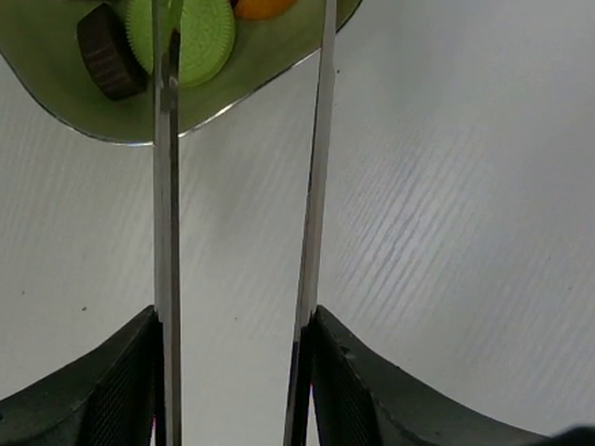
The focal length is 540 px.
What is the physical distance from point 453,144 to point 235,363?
0.462ft

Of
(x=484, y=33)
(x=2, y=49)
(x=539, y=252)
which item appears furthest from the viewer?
(x=539, y=252)

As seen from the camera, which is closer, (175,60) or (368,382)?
(368,382)

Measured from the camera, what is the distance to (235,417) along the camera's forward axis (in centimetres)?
26.2

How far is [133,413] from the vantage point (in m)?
0.105

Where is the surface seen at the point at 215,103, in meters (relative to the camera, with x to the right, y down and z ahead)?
(-0.031, -0.045, 0.199)

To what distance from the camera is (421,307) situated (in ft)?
0.836

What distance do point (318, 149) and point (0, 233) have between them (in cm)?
14.9

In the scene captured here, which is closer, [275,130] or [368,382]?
[368,382]

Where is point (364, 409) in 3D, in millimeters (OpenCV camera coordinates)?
(11, 30, 85)

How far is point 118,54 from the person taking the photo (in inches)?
7.77

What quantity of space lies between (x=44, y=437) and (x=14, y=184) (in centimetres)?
19.7

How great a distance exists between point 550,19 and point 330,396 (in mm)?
191

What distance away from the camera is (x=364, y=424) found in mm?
85

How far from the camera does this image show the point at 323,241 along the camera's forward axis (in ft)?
0.802

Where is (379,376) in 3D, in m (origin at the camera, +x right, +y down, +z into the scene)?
(0.015, 0.028, 0.098)

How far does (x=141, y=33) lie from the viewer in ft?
0.666

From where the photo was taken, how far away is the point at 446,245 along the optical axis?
0.817ft

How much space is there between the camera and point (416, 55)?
22.9 centimetres

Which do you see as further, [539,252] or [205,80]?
[539,252]

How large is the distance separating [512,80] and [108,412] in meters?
0.212

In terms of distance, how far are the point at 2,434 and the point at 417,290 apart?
0.212 metres

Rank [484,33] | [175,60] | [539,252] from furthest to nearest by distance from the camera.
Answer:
[539,252] → [484,33] → [175,60]
